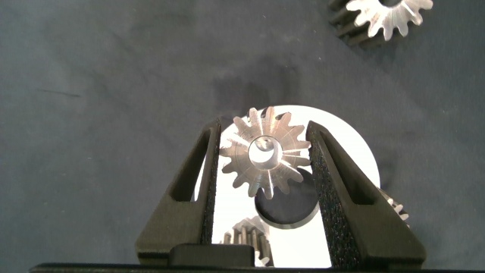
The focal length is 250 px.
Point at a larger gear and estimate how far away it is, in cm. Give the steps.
Pixel: (263, 152)
Opposite edges: (248, 195), (282, 115)
Span in pixels = √((282 - 248)² + (195 - 115)²) = 87 px
Real span ≈ 4.1 cm
Depth = focal length · real span / span in pixels = 250 · 4.1 / 87 = 11.8 cm
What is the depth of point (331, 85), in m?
0.176
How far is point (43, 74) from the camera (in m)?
0.171
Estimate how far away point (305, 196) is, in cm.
19.1
